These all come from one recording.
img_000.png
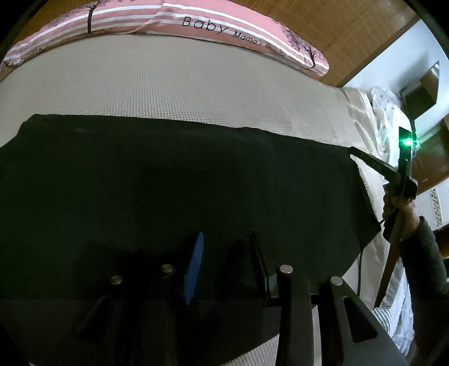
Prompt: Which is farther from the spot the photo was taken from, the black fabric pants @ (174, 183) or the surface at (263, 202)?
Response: the surface at (263, 202)

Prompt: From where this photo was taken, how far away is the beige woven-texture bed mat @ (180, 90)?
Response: approximately 181 millimeters

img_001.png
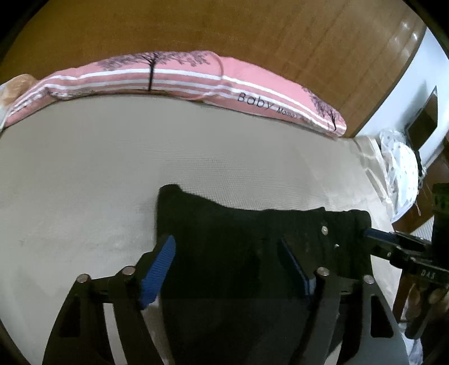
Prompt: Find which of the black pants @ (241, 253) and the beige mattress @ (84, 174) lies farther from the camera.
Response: the beige mattress

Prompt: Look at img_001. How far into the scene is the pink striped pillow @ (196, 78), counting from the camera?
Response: approximately 289 millimeters

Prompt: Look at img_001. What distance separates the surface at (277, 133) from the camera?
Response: approximately 386 millimeters

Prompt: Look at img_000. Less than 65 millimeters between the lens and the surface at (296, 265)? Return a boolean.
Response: false

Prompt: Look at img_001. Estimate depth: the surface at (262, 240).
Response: approximately 145 millimeters

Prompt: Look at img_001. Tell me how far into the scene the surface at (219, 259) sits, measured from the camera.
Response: approximately 134 millimeters

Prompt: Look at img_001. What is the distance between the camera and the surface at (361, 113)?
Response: approximately 627 millimeters

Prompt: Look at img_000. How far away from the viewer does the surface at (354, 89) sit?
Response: approximately 633 millimeters

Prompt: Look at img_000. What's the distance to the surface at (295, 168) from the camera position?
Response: approximately 205 millimeters

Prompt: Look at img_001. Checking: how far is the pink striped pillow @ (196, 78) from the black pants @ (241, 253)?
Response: approximately 319 millimeters

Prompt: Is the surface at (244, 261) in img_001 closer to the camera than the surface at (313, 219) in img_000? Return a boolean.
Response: true

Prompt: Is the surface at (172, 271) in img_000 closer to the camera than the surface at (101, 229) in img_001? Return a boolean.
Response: true

